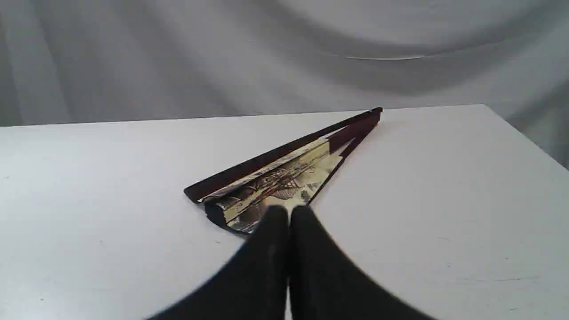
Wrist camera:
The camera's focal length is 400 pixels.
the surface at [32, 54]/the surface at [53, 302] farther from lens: the surface at [32, 54]
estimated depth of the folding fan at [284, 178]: 491 mm
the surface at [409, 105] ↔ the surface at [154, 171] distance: 1081 mm
